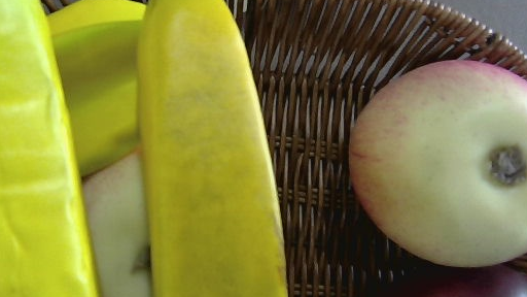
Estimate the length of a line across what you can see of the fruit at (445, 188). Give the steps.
Actual span ≈ 7.6 cm
Edges: (445, 62), (445, 263)
Apparent span = 263 - 62 = 201 px
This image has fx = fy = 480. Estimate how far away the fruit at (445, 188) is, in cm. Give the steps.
Distance = focal length · actual span / apparent span = 480 · 7.6 / 201 = 18.1 cm
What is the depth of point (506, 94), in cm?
17.0
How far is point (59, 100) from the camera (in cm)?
13.4
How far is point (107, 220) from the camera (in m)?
0.156
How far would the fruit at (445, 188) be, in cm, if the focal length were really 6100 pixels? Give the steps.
Distance = focal length · actual span / apparent span = 6100 · 7.6 / 201 = 230.6 cm
